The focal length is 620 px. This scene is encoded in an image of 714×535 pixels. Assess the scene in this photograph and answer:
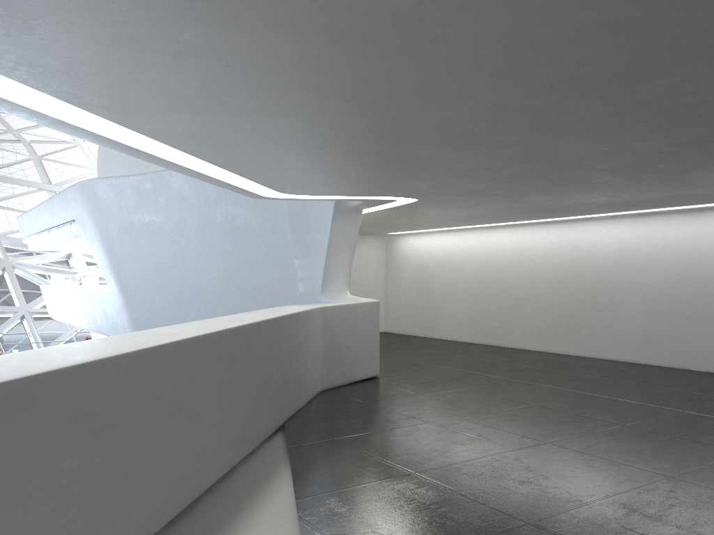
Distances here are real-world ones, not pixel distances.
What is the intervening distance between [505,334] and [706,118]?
13633 millimetres

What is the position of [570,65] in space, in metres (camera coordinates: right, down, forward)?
(1.63, -1.54, 4.72)

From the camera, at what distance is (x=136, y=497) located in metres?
5.19

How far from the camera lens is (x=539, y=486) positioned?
6708 millimetres

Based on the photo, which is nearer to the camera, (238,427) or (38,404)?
(38,404)

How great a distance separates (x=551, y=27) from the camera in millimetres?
3963

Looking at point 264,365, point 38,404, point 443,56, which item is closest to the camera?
point 38,404

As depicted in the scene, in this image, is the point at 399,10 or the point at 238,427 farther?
the point at 238,427

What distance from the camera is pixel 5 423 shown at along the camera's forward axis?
370cm

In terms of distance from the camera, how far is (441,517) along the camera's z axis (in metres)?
5.86

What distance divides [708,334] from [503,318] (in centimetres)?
626

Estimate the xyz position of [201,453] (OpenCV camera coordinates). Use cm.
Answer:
(-163, 196, 651)

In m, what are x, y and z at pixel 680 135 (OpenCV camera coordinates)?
(3.79, -1.55, 7.23)

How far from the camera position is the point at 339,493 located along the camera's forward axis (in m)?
6.49

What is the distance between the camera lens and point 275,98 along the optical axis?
17.4 feet

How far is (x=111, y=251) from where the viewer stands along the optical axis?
21.9 m

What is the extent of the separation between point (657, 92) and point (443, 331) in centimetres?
1678

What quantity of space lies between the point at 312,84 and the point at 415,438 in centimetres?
549

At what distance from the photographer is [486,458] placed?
7.72 m

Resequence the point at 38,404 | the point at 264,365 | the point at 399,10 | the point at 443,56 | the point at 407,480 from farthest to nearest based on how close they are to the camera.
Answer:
1. the point at 264,365
2. the point at 407,480
3. the point at 443,56
4. the point at 38,404
5. the point at 399,10

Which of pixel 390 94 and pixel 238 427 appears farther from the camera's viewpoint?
pixel 238 427

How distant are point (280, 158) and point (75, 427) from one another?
4425 mm

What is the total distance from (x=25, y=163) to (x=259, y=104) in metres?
49.4
